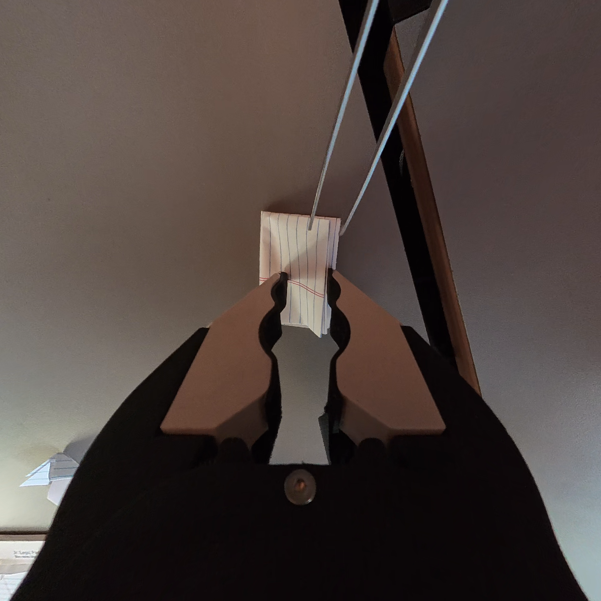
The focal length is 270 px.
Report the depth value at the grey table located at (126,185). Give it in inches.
6.3 in
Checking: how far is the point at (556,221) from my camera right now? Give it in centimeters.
13.2 cm
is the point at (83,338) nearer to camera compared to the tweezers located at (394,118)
nope
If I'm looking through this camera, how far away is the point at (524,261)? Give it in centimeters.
13.8 cm
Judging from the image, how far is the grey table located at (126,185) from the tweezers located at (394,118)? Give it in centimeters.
15.2 cm
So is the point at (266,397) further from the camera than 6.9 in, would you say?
nope
